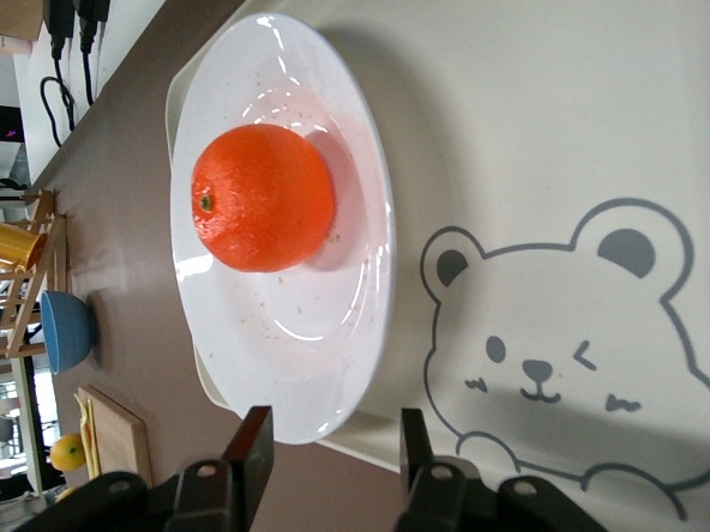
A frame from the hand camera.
So how far away from us is the plate at (x=280, y=370) in this picture? Use a full sentence. The distance between the lens and the plate at (x=280, y=370) is 28.2 centimetres.
So how far away from us is pixel (x=584, y=40) in this picture? Use a full sentence. The distance between the lens and pixel (x=584, y=40) is 14.9 centimetres.
So how far away from us is the tray at (x=557, y=156) in this picture? Use a full sentence. The distance between the lens and the tray at (x=557, y=156) is 16.0 centimetres.
